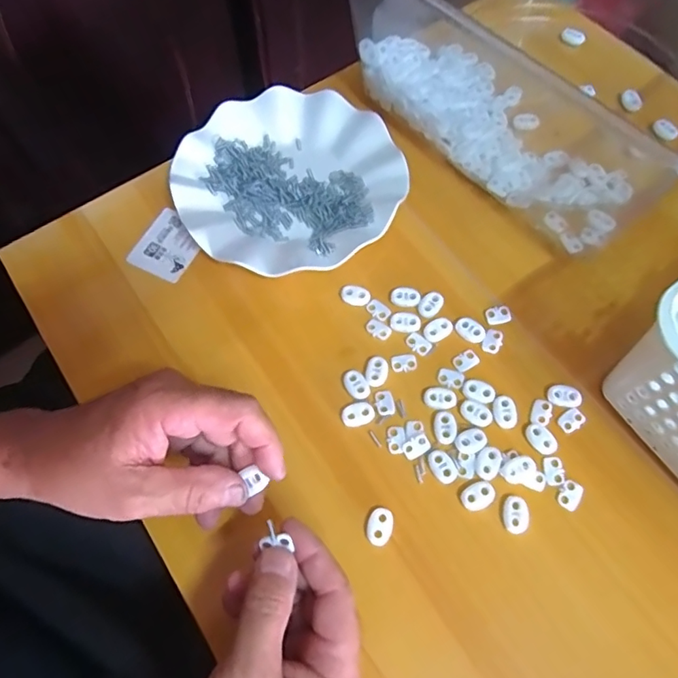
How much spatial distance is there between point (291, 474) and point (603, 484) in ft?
0.681

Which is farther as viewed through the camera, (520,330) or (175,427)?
(520,330)

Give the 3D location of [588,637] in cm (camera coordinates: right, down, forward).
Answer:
(14.7, 17.7, 31.0)

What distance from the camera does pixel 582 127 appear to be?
1.509ft

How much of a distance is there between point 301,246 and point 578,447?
250mm

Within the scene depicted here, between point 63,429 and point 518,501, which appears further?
point 518,501

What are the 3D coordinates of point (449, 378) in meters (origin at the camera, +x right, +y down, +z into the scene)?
(0.080, 0.028, 0.378)

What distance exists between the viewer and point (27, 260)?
16.76 inches

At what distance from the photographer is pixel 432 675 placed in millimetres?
321

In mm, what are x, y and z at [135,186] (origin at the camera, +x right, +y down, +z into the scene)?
(-177, -133, 455)

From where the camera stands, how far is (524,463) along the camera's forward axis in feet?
1.145

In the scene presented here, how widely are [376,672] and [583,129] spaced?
0.455 meters

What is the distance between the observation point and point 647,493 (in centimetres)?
34.3

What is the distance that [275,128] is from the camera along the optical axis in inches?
18.35

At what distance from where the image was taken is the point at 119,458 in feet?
0.847

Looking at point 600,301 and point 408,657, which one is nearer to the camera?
point 408,657

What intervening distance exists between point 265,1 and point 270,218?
42.7cm

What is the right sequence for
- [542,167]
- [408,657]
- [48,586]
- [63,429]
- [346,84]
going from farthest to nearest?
[346,84] > [542,167] > [48,586] > [408,657] > [63,429]

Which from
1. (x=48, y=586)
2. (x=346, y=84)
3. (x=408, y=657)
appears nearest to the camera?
(x=408, y=657)

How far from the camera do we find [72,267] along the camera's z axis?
423mm

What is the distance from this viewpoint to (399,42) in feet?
1.502

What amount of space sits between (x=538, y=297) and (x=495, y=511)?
0.555ft

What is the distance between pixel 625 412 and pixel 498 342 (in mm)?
95
